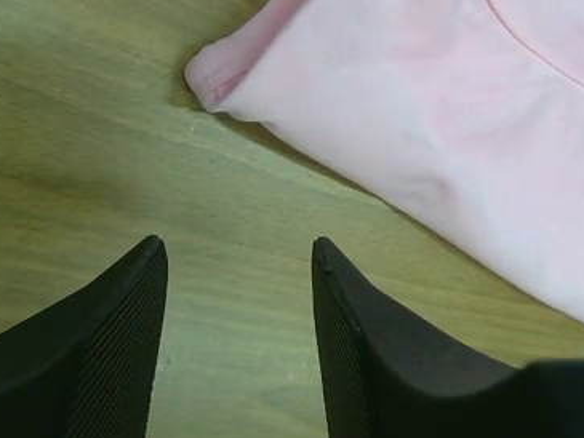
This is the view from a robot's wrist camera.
distant one of point [280, 45], point [63, 390]: point [280, 45]
point [511, 85] z-depth: 260 mm
point [439, 226] distance from lens: 253 mm
closer to viewer point [488, 309] vs point [4, 205]: point [4, 205]
